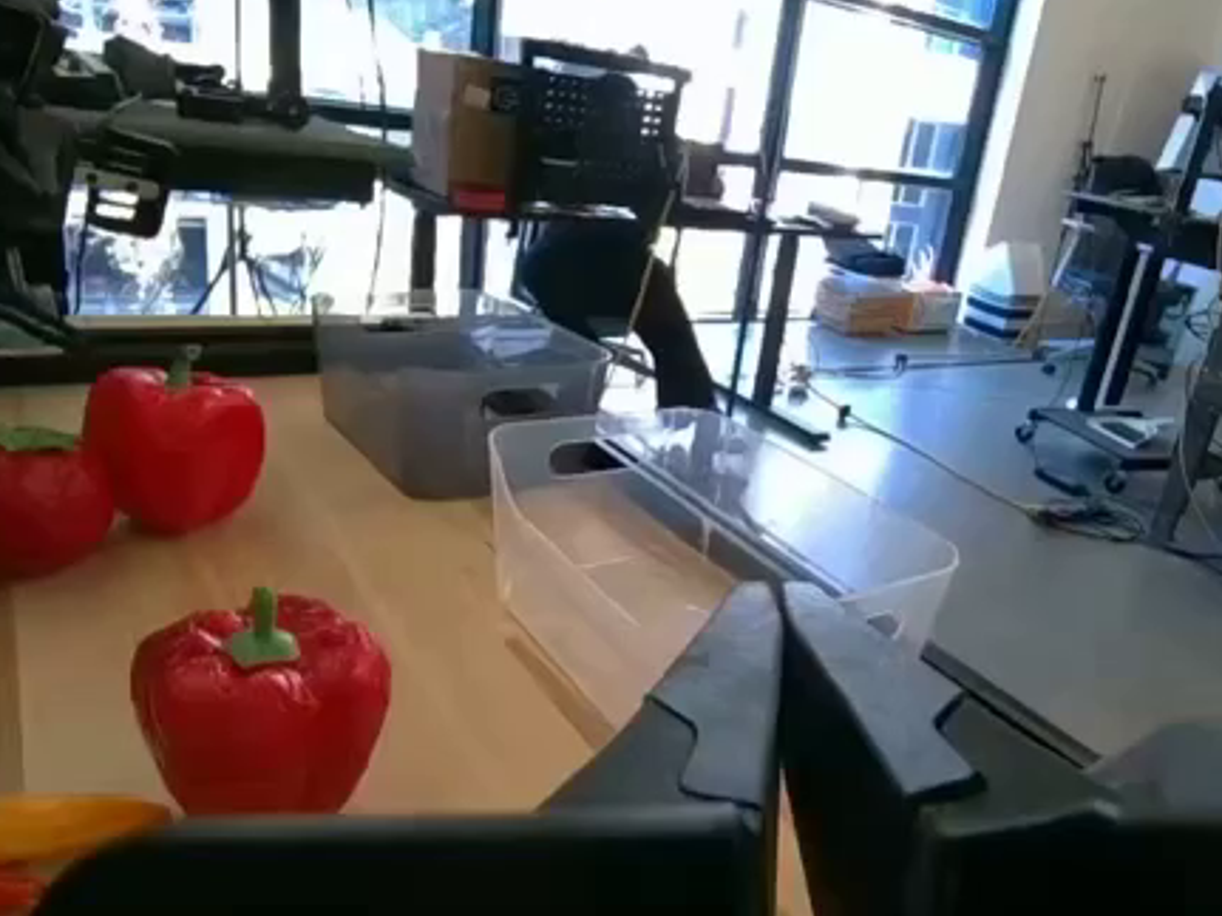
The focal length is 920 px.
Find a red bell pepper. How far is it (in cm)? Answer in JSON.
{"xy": [21, 503], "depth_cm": 38.1}
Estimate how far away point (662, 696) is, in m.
0.074
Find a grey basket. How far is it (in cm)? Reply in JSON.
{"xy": [443, 378], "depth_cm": 50.8}
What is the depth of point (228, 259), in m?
2.880
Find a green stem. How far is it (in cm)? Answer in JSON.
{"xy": [262, 645], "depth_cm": 27.3}
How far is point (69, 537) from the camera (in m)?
0.400
